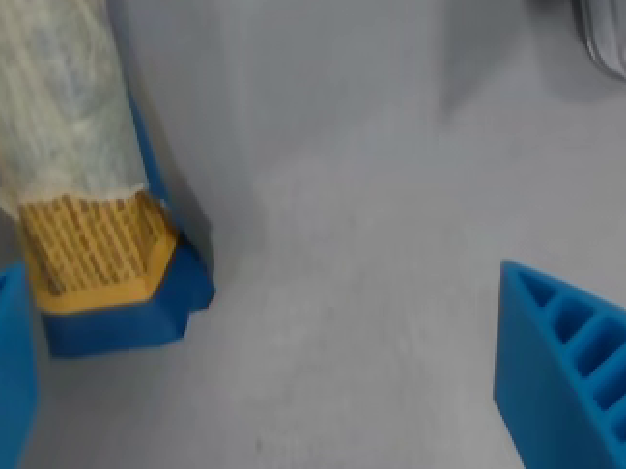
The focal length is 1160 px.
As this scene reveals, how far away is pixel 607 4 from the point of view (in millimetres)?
224

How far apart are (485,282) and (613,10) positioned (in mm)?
66

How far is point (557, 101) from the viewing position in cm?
24.8

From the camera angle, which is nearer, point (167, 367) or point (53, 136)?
point (53, 136)

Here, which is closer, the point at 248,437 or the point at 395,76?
the point at 395,76

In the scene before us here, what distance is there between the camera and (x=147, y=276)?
229mm

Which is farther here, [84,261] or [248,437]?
[248,437]

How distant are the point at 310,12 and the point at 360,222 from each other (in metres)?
0.047

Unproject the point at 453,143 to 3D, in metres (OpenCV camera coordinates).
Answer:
(0.030, -0.019, 0.250)

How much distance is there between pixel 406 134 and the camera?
0.249 meters

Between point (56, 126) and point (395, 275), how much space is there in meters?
0.085

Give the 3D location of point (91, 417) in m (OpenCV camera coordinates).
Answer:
(-0.051, 0.043, 0.268)

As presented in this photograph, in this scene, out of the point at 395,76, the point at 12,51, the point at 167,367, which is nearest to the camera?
the point at 12,51

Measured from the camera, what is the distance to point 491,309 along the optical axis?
0.862 feet

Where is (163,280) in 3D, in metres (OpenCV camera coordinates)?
(-0.030, 0.009, 0.233)

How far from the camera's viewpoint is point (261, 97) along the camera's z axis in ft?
0.803

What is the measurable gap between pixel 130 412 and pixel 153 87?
0.077 metres

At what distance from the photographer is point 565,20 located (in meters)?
0.242

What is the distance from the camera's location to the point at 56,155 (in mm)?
216

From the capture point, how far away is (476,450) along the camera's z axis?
0.275 meters

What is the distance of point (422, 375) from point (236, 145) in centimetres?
6.9

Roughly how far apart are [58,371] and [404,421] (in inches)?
3.18

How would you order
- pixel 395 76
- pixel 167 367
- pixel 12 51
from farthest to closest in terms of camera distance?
pixel 167 367
pixel 395 76
pixel 12 51
